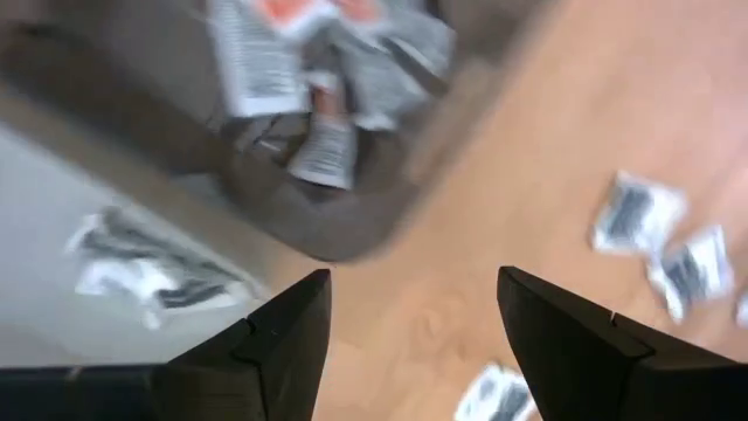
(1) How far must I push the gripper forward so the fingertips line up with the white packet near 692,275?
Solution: About 13.3 centimeters
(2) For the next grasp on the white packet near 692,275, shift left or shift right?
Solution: Right
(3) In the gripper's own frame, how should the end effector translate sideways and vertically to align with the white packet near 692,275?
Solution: Right by 20.8 centimeters, down by 7.3 centimeters
